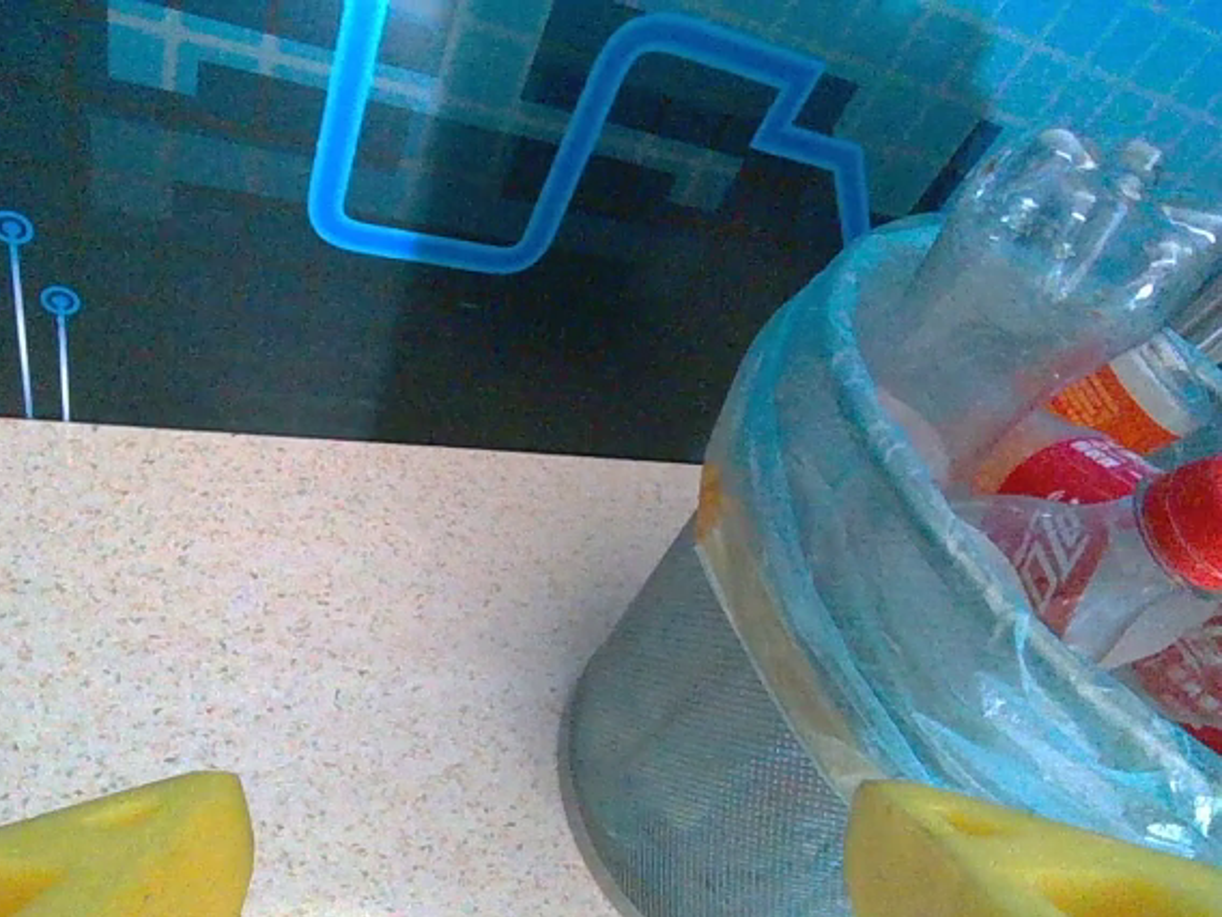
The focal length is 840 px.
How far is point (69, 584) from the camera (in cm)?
41.8
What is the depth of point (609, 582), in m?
0.552
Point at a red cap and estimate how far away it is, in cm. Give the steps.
Position in the image: (1182, 511)
Opposite edges: (1182, 468), (1182, 577)
Span in the image = 577 - 468 = 109 px
Physical span ≈ 2.9 cm
Depth = focal length * physical span / span in the image = 840 * 2.9 / 109 = 22.3 cm
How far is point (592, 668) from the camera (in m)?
0.458
